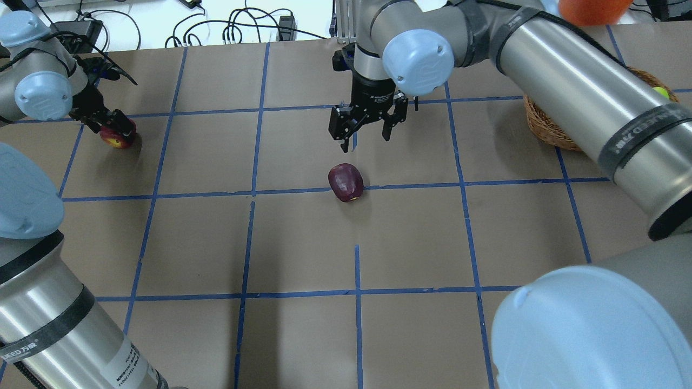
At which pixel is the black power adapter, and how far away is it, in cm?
(284, 34), 116.9 cm
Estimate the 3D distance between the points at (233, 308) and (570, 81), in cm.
71.0
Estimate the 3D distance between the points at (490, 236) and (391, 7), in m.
0.542
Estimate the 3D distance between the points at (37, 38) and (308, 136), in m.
0.544
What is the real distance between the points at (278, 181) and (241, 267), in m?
0.217
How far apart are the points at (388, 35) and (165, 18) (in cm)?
111.7
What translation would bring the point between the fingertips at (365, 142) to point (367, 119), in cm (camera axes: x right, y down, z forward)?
0.0, -3.1, -7.9
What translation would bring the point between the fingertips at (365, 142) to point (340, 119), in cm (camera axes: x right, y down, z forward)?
-4.7, -2.7, -9.5
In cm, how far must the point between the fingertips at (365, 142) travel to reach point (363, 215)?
18.3
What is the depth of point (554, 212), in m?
0.833
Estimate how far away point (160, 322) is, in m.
0.780
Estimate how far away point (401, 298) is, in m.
0.774
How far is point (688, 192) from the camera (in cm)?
26.8
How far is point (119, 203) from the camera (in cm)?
90.4
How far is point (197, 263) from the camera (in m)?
0.830
